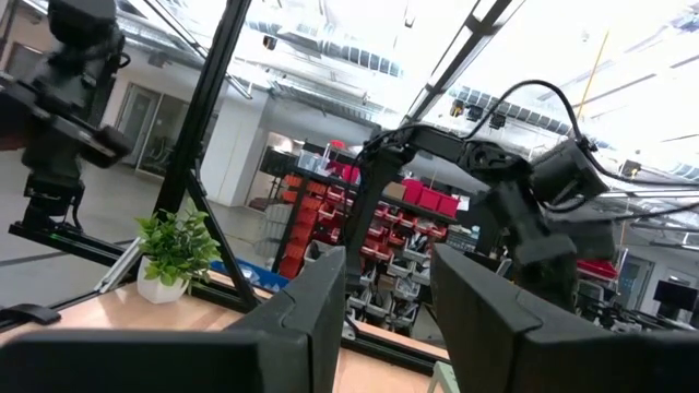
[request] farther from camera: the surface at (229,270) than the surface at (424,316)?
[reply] no
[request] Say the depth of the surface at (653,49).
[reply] ~276cm
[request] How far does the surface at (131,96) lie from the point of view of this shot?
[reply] ~498cm
